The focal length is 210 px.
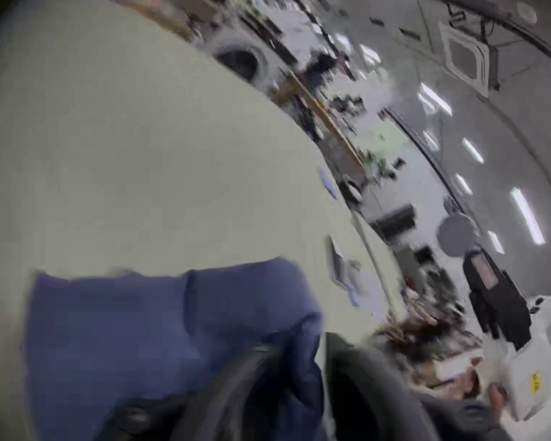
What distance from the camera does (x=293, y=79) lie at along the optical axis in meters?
1.356

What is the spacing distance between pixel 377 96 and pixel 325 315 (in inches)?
296.06

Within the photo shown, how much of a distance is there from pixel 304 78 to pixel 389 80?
5.618 m

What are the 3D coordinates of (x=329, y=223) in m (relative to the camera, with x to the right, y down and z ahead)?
(0.191, 0.009, 0.722)

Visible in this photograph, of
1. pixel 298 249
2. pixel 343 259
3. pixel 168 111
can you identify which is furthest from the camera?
pixel 343 259

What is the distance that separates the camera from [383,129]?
4843 millimetres

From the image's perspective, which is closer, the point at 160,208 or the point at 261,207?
the point at 160,208

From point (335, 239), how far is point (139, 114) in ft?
2.114

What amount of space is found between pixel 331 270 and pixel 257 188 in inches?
11.48

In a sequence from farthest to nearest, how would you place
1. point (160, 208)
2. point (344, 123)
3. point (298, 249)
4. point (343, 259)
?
point (344, 123) > point (343, 259) > point (298, 249) > point (160, 208)

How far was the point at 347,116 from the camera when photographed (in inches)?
160.52

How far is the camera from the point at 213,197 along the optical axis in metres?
0.324

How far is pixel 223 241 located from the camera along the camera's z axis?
0.976 ft

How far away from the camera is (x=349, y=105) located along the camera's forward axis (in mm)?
3864

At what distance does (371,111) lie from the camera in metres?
6.046

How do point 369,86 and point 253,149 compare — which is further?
point 369,86

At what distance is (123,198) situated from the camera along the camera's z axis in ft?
0.659

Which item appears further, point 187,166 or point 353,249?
point 353,249

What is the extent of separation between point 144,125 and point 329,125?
1.821 m

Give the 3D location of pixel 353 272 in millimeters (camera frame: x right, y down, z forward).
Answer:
(265, 174, 656)

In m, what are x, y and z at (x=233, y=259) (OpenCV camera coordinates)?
(-0.062, 0.055, 0.297)

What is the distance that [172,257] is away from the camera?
22.1 cm

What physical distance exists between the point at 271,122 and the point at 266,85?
0.852 meters
